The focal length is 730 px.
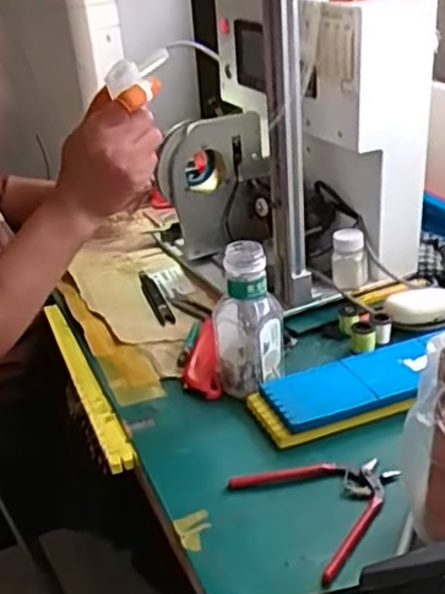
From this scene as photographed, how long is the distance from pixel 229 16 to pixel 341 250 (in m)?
0.358

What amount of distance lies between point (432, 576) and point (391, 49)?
624 mm

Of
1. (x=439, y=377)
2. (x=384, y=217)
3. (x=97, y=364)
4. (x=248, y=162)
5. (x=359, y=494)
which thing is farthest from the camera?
(x=248, y=162)

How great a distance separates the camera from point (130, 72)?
0.700 metres

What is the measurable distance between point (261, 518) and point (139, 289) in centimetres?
46.0

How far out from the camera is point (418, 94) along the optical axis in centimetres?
84.3

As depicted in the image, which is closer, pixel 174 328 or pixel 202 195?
pixel 174 328

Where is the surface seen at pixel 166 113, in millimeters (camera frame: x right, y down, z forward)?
(-78, -258, 1055)

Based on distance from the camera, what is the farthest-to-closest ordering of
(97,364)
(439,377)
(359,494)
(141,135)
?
(97,364), (141,135), (359,494), (439,377)

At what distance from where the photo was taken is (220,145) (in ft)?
3.154

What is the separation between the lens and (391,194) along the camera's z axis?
0.880 m

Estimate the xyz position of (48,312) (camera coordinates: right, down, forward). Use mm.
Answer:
(-214, 20, 915)

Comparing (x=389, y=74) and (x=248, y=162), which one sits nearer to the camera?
(x=389, y=74)

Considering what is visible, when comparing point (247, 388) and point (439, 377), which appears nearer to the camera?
point (439, 377)

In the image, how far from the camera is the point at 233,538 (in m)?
0.587

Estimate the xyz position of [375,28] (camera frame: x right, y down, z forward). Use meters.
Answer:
(0.164, -0.286, 0.796)

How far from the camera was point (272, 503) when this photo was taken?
0.614m

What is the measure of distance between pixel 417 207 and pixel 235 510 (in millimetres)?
467

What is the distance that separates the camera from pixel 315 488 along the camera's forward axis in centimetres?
62.6

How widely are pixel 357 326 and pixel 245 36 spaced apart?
0.438 metres

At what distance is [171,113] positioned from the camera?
1062 mm

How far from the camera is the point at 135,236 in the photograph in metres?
1.118

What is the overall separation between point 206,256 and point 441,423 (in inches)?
21.90
